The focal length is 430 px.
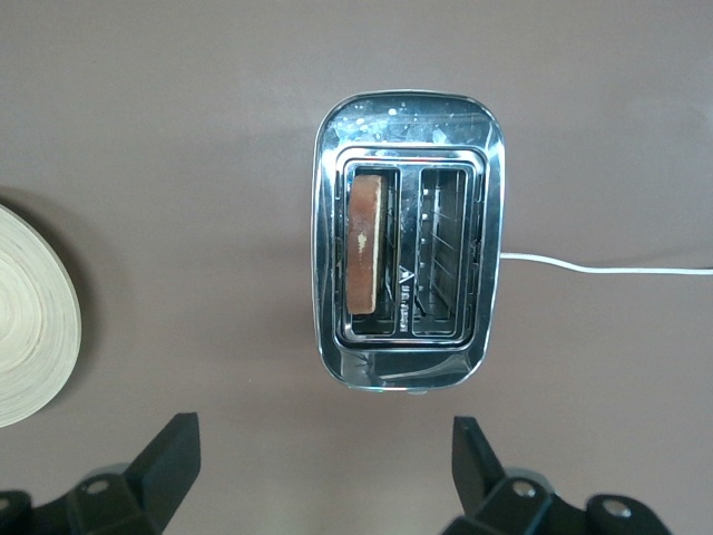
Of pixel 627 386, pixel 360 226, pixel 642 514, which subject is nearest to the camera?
pixel 642 514

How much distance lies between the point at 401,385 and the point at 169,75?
1.392 feet

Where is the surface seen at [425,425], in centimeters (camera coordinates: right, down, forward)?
(9.0, 21.4, 59.0)

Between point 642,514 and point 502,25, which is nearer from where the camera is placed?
point 642,514

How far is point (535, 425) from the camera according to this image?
0.595 meters

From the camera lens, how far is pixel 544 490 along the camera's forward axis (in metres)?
0.104

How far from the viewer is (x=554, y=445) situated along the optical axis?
23.72 inches

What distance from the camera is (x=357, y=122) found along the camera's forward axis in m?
0.331

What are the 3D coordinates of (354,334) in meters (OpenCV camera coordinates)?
(-0.004, 0.056, 0.370)

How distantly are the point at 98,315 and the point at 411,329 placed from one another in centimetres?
41.9

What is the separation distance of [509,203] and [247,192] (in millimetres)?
319

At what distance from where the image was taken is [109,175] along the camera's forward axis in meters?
0.510

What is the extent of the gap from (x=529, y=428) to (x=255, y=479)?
389 mm

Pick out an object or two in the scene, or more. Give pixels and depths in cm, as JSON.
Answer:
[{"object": "plate", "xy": [31, 318], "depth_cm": 53.2}, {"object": "toaster", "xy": [406, 166], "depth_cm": 33.8}]

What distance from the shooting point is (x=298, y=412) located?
1.909ft

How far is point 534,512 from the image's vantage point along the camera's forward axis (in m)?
0.096

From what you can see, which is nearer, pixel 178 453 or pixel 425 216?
pixel 178 453

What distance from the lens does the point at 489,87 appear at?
499mm
